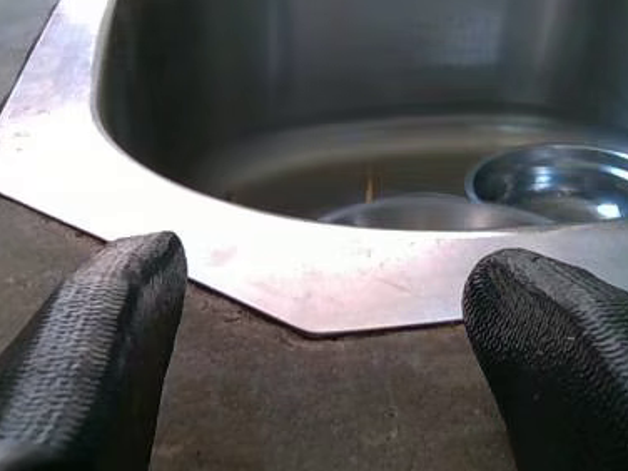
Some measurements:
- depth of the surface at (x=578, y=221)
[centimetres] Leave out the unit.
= 50.1
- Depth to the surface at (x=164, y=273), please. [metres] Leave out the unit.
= 0.101
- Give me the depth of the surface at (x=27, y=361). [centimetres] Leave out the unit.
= 7.1
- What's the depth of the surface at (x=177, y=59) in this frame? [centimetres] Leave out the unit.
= 46.1
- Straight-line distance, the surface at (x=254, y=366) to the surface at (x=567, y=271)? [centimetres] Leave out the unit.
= 5.1
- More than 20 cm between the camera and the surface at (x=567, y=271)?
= no
